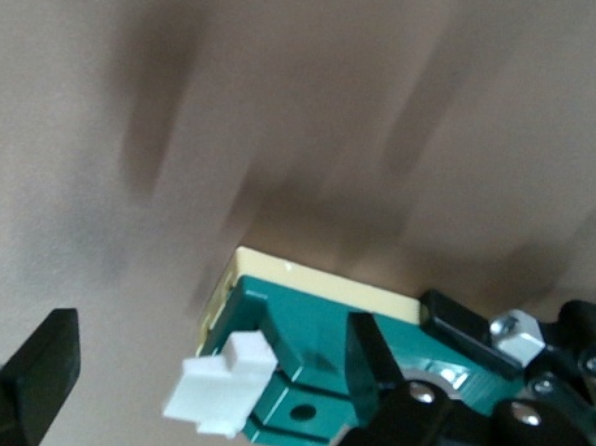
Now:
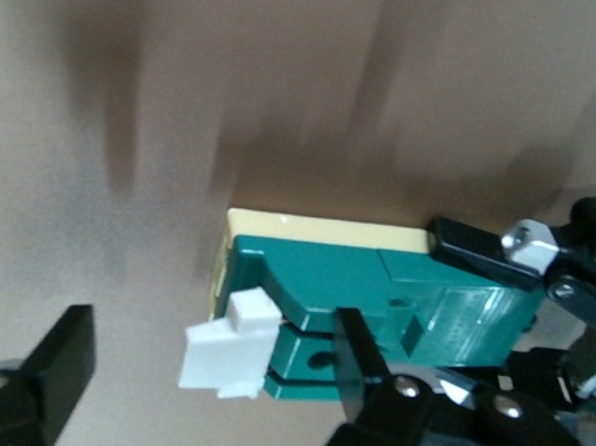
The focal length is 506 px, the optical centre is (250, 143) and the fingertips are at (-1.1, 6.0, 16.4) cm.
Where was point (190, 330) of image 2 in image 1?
[187, 362]
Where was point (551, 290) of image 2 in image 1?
[531, 384]
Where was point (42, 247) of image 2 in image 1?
[49, 249]
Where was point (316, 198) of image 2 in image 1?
[323, 251]
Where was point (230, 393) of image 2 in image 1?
[209, 429]
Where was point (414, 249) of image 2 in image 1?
[406, 318]
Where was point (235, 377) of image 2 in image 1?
[218, 415]
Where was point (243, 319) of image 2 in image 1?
[240, 360]
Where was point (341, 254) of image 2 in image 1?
[338, 311]
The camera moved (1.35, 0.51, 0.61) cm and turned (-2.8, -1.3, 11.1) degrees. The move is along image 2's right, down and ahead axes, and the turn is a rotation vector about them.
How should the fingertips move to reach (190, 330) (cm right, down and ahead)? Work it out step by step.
In image 1: (187, 362)
Lens distortion: small
Corrected for the turn = (187, 362) rotated by (2.8, 1.3, -11.1) degrees = (240, 340)
Parallax in x = 240 - 190 = 50 px
Pixels from centre = 240 - 250 = -10 px
Depth = (focal length * move right - pixels from centre * move ahead) / parallax = (506 * 1.35 - (-10) * 0.61) / 50 = (683.1 - (-6.1)) / 50 = 689.2 / 50 = 13.8 cm
Right of the camera = (x - centre x) * depth / focal length = (190 - 250) * 13.8 / 506 = -1.6 cm
Down from the camera = (y - centre y) * depth / focal length = (330 - 143) * 13.8 / 506 = 5.1 cm
Offset = (right, down, depth) - fingertips = (-1.6, 5.1, 13.8) - (-1.1, 6.0, 16.4) = (-0.5, -0.9, -2.6) cm
Between the fingers? maybe
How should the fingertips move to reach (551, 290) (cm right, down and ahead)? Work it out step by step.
In image 1: (531, 384)
Lens distortion: small
Corrected for the turn = (531, 384) rotated by (2.8, 1.3, -11.1) degrees = (579, 299)
Parallax in x = 579 - 551 = 28 px
Pixels from centre = 579 - 250 = 329 px
Depth = (focal length * move right - pixels from centre * move ahead) / parallax = (506 * 1.35 - 329 * 0.61) / 28 = (683.1 - 200.69) / 28 = 482.41 / 28 = 17.2 cm
Right of the camera: about 10.4 cm
Down from the camera: about 5.1 cm
Offset = (right, down, depth) - fingertips = (10.4, 5.1, 17.2) - (-1.1, 6.0, 16.4) = (11.5, -0.9, 0.8) cm
Between the fingers? no
